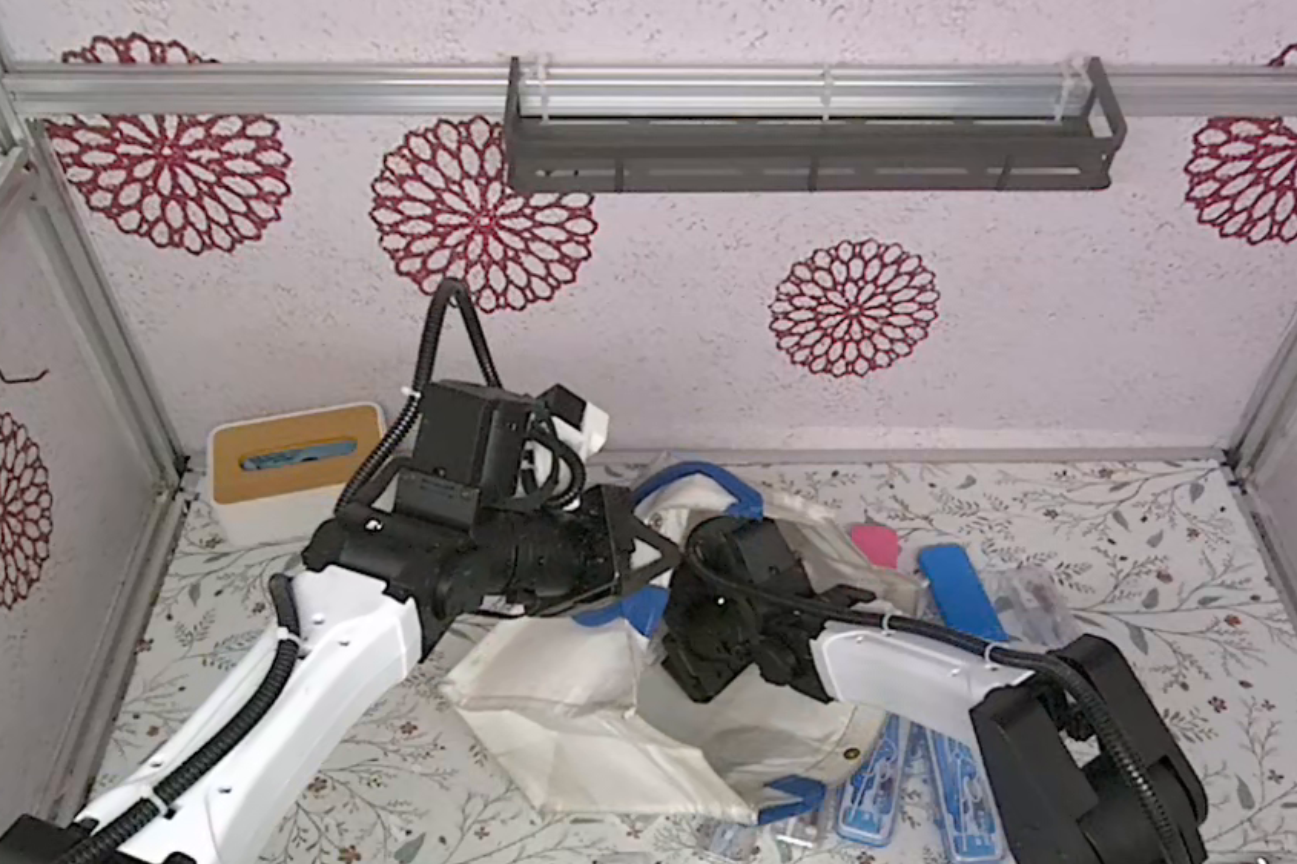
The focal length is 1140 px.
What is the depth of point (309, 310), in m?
1.141
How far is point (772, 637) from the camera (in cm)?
82.4
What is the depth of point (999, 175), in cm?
89.5
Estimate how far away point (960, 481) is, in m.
1.226
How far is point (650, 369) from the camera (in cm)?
120.4
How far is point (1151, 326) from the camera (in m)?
1.167
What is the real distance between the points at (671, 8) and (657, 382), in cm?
39.4
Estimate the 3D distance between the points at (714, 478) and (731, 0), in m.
0.387
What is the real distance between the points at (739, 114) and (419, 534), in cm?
52.7
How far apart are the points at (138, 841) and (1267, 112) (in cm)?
104.0
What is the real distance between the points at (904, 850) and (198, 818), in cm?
63.8
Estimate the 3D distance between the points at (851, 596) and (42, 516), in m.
0.744
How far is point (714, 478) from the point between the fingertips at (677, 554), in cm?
8.1
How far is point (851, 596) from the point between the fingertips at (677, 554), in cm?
12.7
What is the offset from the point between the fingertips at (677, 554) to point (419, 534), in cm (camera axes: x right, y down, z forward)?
-14.0, -0.8, -20.9
